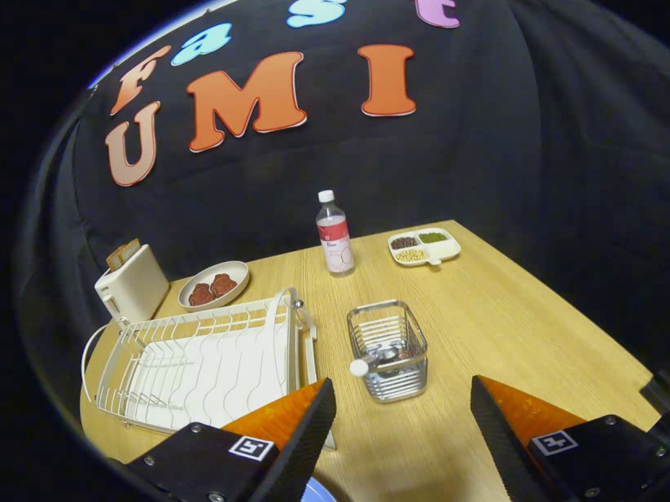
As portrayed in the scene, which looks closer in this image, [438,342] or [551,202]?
[438,342]

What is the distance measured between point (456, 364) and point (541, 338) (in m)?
0.138

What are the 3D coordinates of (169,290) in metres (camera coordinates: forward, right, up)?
(0.656, -0.488, -0.109)

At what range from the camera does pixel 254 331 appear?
0.433 metres

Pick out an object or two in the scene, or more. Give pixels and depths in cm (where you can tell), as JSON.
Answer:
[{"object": "clear bottle", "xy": [334, 233]}, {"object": "white wire dish rack", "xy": [204, 362]}, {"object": "white toaster", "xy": [131, 285]}, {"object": "metal wire basket", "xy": [388, 350]}, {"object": "divided white snack dish", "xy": [425, 246], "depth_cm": 56.1}]

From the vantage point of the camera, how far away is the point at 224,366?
1.202ft

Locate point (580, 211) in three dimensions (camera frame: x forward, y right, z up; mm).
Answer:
(516, 685, 160)

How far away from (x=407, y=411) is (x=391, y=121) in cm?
73.9

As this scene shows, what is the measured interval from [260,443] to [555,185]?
919mm

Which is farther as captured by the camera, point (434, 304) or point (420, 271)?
point (420, 271)

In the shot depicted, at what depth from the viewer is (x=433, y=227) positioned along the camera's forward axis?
693mm

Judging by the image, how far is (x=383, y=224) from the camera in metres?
0.782

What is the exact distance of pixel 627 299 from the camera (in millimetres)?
367

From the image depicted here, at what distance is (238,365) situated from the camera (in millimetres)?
362

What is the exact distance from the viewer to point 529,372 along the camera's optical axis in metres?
0.231

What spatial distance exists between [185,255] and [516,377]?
93.0 cm

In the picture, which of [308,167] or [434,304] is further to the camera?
[308,167]

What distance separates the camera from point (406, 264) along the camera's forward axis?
0.524 m
